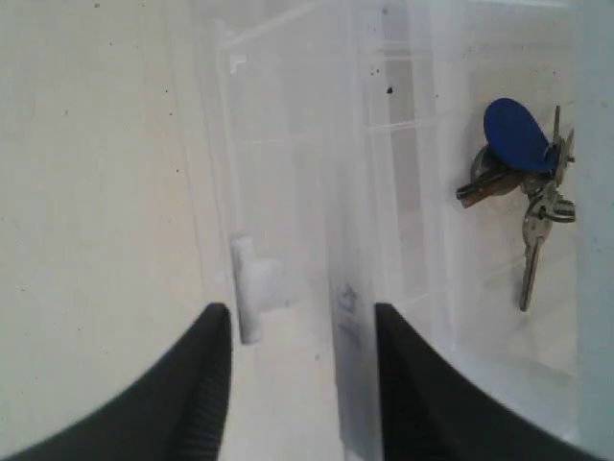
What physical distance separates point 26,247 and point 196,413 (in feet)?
0.70

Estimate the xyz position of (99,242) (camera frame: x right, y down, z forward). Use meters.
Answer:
(-0.118, 0.018, 0.271)

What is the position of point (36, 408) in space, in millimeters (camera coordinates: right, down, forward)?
(-146, 108, 260)

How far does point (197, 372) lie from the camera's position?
8.3 centimetres

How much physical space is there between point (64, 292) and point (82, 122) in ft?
0.31

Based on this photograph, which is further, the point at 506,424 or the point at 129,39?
the point at 129,39

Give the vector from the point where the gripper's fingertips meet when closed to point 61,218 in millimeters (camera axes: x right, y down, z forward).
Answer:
(-132, -28, 139)

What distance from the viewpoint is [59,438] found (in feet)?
0.20

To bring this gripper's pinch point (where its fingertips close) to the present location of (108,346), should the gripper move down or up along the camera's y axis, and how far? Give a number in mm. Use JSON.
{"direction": "down", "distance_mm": 48}

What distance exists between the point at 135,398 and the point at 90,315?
0.22m

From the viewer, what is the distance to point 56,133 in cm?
25.3

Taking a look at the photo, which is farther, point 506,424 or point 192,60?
point 192,60

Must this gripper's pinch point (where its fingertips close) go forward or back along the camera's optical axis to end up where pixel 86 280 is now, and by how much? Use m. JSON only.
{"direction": "forward", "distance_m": 0.149}

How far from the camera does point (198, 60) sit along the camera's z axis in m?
0.29

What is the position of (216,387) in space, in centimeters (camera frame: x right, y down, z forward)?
(-1.8, 3.6, 9.8)

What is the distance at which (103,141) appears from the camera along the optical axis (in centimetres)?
26.7

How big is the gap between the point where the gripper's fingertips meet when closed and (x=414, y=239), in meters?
0.10

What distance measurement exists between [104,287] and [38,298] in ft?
0.11

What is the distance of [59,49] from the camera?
0.25 metres

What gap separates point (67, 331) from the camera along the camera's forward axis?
0.27 meters

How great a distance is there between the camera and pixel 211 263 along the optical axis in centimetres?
30.8

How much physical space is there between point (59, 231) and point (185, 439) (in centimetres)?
22.0

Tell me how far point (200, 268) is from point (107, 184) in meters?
0.08

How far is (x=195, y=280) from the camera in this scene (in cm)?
30.8

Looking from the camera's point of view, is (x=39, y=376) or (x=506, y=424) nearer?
(x=506, y=424)
